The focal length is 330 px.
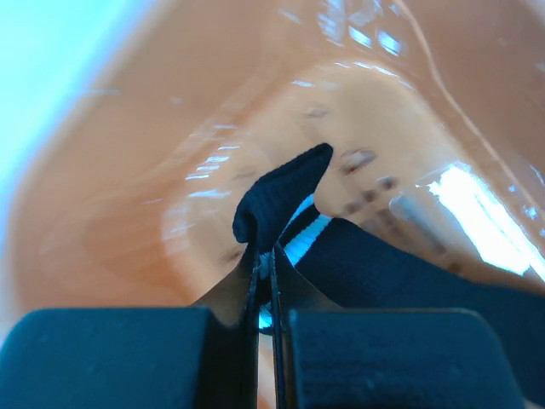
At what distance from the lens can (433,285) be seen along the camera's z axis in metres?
0.229

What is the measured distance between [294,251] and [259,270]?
14.7 centimetres

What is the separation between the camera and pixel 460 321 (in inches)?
1.28

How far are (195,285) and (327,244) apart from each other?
131 mm

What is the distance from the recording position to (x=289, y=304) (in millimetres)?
76

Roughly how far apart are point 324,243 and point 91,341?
0.752 feet

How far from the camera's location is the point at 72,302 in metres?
0.210

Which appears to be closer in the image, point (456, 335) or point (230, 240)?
point (456, 335)

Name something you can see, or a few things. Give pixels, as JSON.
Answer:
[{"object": "orange basket", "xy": [128, 197]}]

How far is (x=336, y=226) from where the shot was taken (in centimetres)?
25.8

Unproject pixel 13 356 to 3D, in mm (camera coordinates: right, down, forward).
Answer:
(-24, 15, 31)

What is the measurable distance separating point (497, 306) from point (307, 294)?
7.81 inches

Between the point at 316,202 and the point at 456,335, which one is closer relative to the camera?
the point at 456,335

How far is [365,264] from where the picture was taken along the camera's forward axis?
0.242m

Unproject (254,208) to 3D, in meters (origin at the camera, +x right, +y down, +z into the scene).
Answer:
(-0.006, 0.002, 0.137)

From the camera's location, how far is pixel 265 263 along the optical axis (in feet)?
0.358

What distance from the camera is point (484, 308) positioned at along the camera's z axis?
21.7 centimetres

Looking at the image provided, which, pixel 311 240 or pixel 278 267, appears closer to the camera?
pixel 278 267
